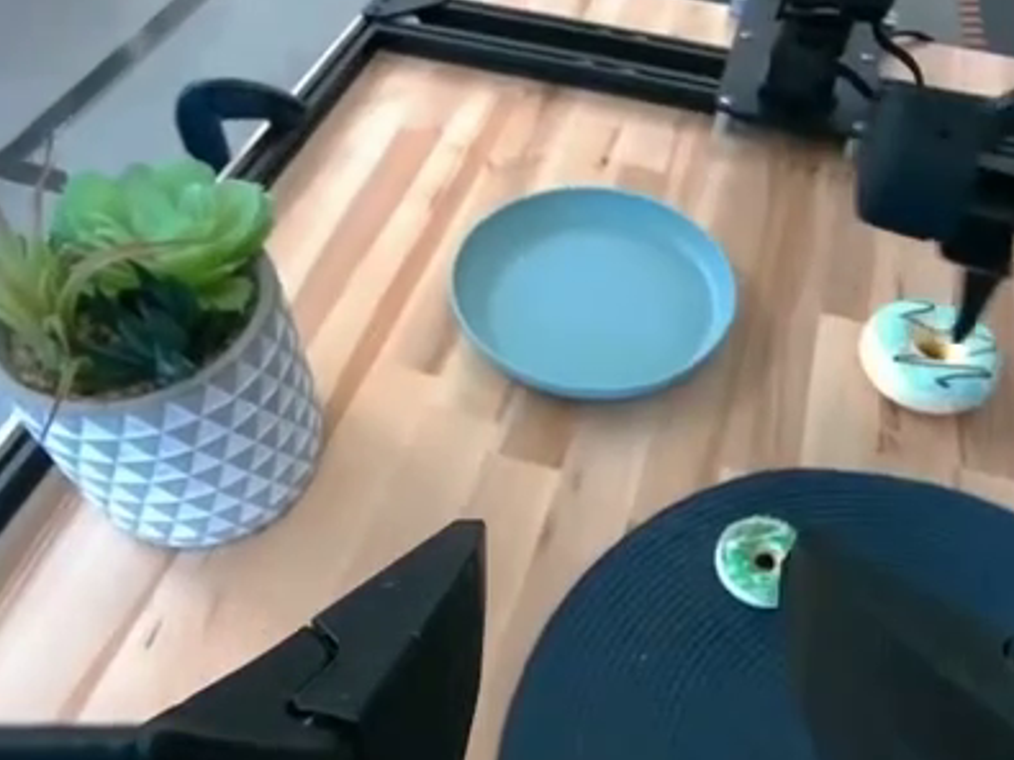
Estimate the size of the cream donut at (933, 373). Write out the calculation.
Physical span ≈ 8.2 cm
Edge pixels: (861, 358), (999, 358)
Span in the image = 999 − 861 = 138 px
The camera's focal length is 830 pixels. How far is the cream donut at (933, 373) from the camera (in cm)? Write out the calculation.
Distance from the camera = focal length × physical span / span in the image = 830 × 8.2 / 138 = 49.3 cm
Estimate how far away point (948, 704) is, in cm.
6.8
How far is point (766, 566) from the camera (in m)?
0.44
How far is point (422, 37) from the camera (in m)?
0.73
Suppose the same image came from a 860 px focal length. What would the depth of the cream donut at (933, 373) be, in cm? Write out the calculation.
Distance from the camera = focal length × physical span / span in the image = 860 × 8.2 / 138 = 51.1 cm
